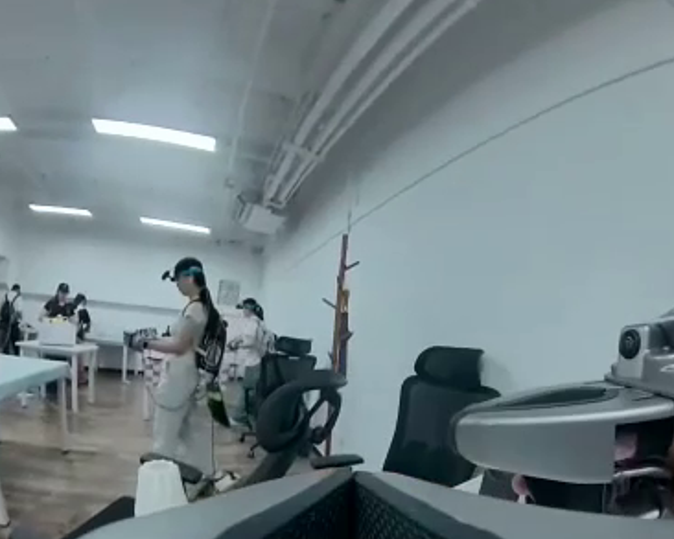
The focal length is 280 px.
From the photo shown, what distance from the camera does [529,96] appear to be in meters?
1.065

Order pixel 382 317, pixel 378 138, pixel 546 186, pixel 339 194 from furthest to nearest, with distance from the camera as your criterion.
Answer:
pixel 339 194, pixel 378 138, pixel 382 317, pixel 546 186

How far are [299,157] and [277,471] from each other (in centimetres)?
282.0

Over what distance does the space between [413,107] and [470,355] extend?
1.829 meters

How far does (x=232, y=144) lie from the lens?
112.47 inches

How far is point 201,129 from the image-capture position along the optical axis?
131.58 inches

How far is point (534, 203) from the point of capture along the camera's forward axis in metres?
0.979

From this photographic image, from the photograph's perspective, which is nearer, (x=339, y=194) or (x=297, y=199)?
(x=339, y=194)

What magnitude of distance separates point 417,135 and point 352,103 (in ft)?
1.645

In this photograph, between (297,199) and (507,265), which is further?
(297,199)

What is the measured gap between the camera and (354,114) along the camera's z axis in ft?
6.494

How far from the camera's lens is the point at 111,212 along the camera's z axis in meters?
4.807

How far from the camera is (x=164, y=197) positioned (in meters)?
4.991

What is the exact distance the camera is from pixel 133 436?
212.7 cm

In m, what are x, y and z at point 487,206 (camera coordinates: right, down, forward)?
(0.692, -0.315, 1.203)

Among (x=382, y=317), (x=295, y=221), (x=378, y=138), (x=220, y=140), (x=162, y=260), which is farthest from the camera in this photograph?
(x=162, y=260)

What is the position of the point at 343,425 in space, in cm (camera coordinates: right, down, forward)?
(3.7, 122.4, 193.7)

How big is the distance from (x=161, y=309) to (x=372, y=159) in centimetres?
527.2

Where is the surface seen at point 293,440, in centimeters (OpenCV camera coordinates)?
(-9.0, 32.8, 46.7)

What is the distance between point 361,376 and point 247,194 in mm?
3467

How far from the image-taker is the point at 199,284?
1.834 m

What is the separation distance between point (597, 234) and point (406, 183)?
1.266 meters

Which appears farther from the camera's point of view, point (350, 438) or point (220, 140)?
point (220, 140)
